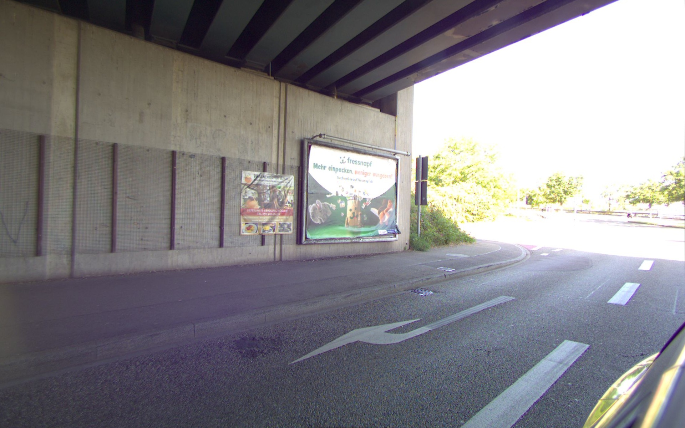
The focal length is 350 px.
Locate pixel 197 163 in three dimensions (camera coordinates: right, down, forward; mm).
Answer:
(-3070, -972, 7725)

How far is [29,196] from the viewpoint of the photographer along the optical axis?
5941mm

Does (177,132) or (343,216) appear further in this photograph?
(343,216)

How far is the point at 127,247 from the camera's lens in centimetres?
688

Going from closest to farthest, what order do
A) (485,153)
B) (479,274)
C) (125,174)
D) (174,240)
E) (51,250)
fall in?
(51,250)
(125,174)
(174,240)
(479,274)
(485,153)

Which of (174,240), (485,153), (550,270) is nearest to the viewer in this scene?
(174,240)

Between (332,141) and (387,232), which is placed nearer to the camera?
(332,141)

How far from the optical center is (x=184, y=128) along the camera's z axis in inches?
298

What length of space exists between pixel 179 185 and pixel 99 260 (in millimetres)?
1989

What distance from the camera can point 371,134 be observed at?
36.7ft

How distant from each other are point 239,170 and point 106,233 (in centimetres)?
295

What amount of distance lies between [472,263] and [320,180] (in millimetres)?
4804

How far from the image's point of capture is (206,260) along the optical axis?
25.8 feet

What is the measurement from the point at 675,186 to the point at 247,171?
59030 millimetres

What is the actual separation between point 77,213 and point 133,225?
3.03 feet

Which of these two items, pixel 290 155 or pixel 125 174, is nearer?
pixel 125 174

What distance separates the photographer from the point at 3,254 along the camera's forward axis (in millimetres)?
5736

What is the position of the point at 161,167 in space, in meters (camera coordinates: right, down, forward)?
(-3.62, -0.84, 7.26)

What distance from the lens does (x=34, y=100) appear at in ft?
19.6

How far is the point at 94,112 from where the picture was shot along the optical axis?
652 centimetres

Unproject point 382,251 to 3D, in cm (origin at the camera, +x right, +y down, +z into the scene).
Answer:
(145, 130, 1151)

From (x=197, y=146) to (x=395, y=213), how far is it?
21.3 feet

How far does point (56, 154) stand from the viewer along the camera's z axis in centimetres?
620
